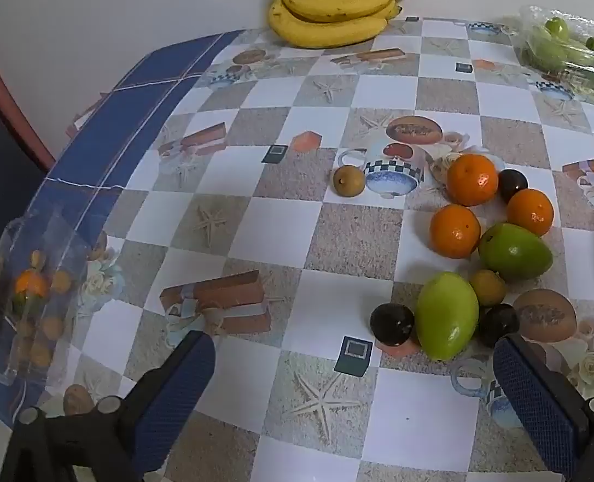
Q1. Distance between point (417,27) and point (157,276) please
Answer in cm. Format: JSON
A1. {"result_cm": 47.1}

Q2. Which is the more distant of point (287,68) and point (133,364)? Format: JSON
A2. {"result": "point (287,68)"}

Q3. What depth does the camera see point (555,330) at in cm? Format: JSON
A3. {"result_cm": 17.1}

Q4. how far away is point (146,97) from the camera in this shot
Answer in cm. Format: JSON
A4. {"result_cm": 47.9}

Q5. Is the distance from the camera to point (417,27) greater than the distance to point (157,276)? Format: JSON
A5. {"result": true}

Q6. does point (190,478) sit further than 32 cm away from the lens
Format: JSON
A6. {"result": false}

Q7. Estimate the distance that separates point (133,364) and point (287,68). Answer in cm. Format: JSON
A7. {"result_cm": 38.2}

